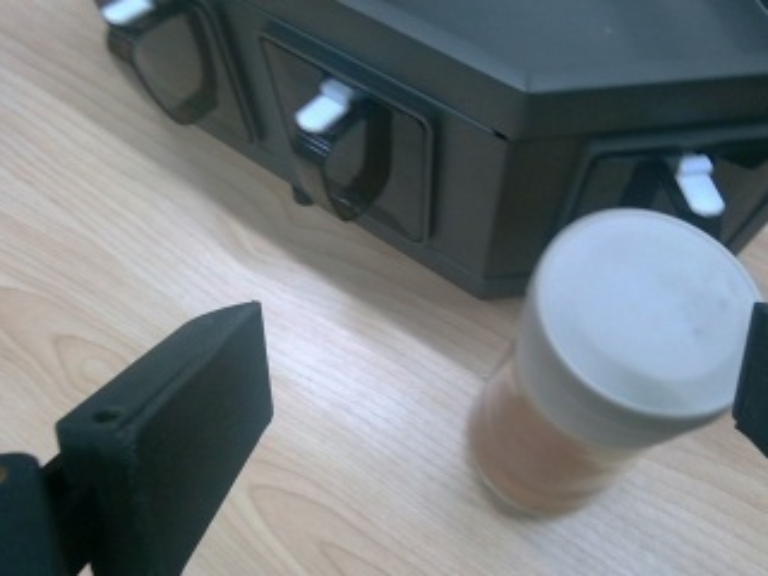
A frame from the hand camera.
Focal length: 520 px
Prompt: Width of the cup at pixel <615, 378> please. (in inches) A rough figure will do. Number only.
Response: 2

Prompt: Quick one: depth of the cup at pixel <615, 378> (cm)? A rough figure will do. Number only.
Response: 11

